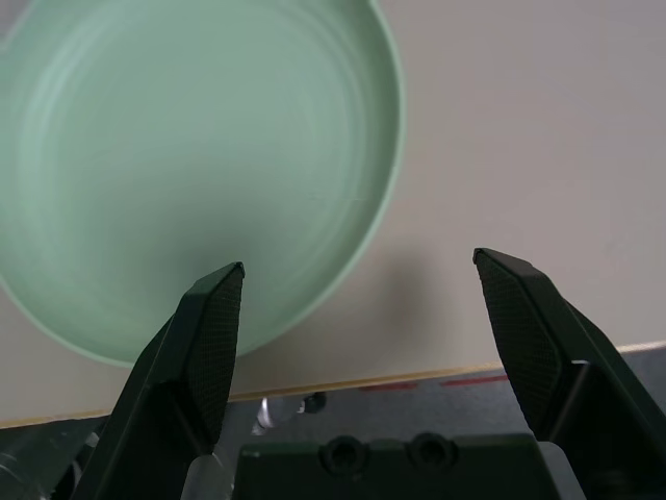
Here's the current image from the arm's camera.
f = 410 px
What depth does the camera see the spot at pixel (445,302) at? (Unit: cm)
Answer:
19.0 cm
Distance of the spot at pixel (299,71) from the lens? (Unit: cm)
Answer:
21.2 cm
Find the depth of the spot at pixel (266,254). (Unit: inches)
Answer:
8.0 in
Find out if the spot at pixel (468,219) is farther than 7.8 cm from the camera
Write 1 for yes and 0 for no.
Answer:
1
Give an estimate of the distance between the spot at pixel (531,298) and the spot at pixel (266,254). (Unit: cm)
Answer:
13.6 cm
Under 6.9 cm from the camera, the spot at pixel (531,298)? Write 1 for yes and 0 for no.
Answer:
0
